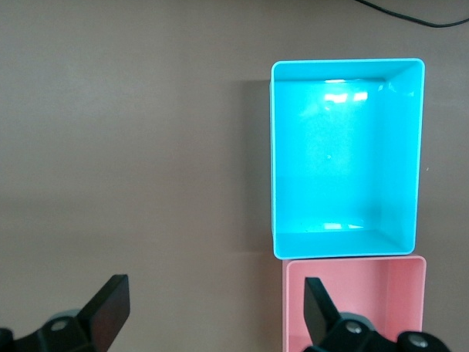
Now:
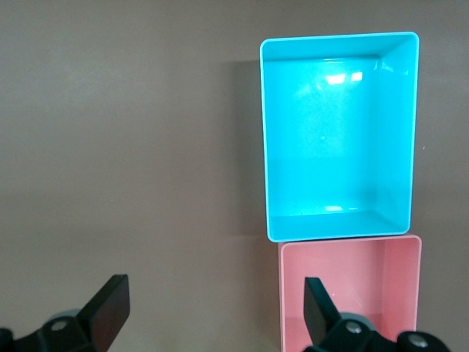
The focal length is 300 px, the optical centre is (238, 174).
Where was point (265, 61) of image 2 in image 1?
[276, 81]
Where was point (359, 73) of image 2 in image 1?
[364, 94]
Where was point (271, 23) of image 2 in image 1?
[281, 45]
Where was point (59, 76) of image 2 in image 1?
[74, 89]
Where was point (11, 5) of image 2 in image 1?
[32, 22]
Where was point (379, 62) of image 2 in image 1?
[384, 85]
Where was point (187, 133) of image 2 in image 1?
[196, 149]
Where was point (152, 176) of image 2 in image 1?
[160, 190]
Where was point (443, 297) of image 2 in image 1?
[447, 319]
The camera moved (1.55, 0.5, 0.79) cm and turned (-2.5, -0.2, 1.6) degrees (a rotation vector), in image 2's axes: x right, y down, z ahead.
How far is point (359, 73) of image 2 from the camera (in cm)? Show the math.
Same point in image 1: (364, 94)
Lens distortion: small
Corrected for the turn = (364, 94) rotated by (2.5, 0.2, -1.6) degrees = (364, 76)
Disparity in x = 364 - 359 = 5 px, too small to triangulate
Estimated depth ≈ 54.9 cm
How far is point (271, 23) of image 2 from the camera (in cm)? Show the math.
Same point in image 1: (281, 45)
Lens distortion: small
Corrected for the turn = (281, 45) rotated by (2.5, 0.2, -1.6) degrees = (279, 28)
Disparity in x = 279 - 271 = 8 px, too small to triangulate
Estimated depth ≈ 53.2 cm
